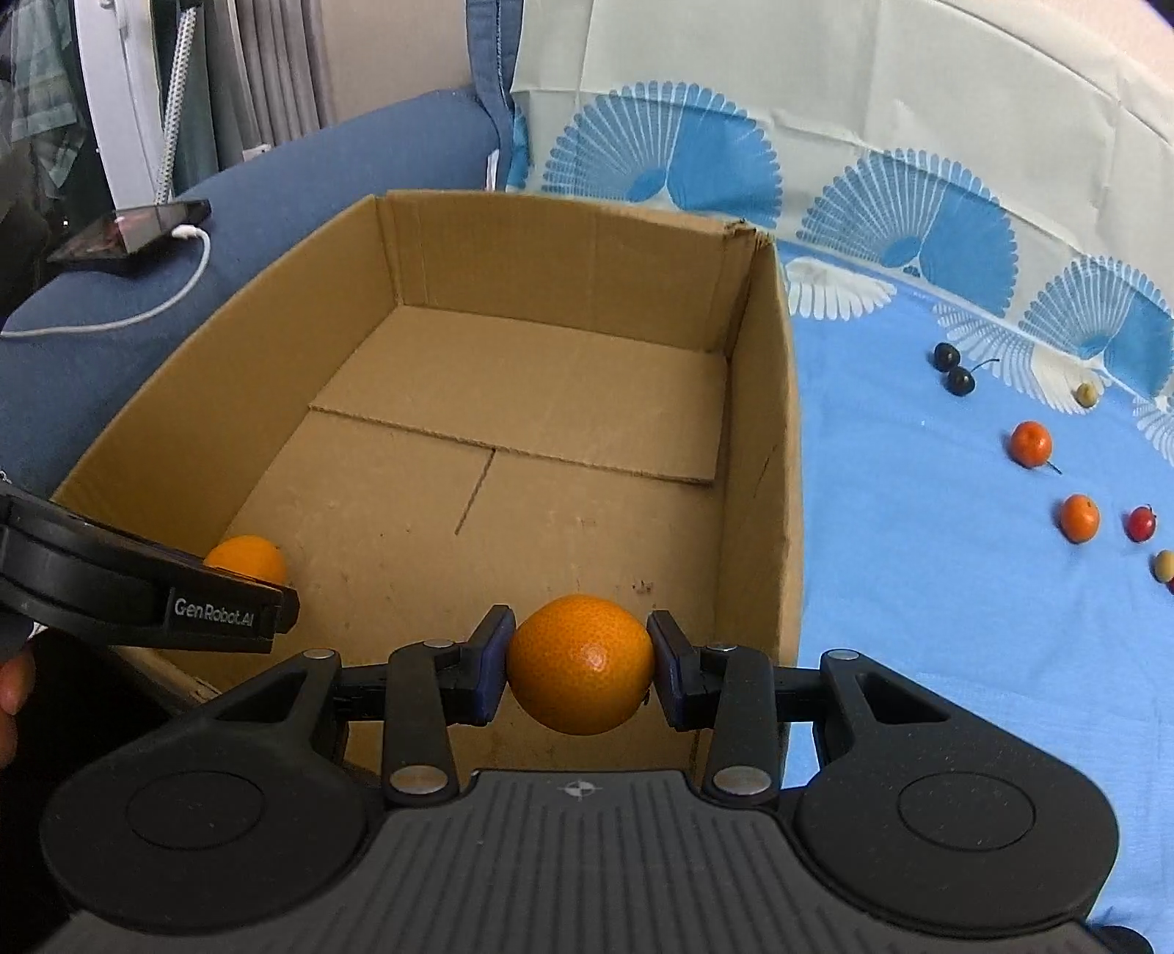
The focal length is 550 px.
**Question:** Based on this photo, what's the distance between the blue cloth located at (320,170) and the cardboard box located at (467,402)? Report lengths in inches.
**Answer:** 9.9 inches.

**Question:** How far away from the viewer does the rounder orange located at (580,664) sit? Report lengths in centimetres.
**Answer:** 11.3 centimetres.

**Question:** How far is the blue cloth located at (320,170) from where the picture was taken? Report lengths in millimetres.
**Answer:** 359 millimetres.

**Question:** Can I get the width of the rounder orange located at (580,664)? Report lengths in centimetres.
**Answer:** 3.3 centimetres.

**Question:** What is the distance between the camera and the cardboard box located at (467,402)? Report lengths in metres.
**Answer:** 0.344 metres.

